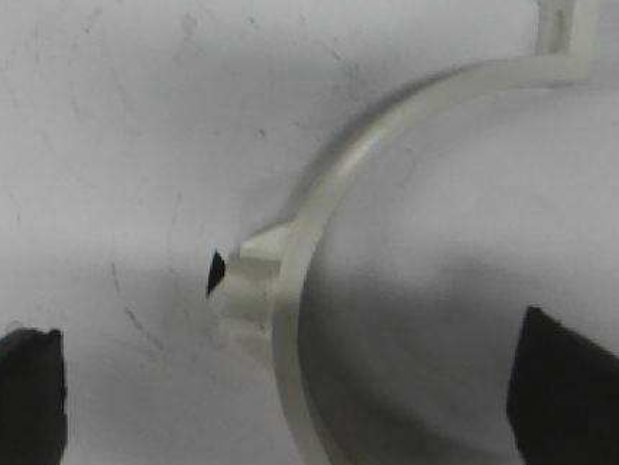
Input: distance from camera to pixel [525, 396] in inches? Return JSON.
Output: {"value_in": 4.5}
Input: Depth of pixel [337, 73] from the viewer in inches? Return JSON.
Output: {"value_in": 6.6}
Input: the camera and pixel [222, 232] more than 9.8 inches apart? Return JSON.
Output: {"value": false}
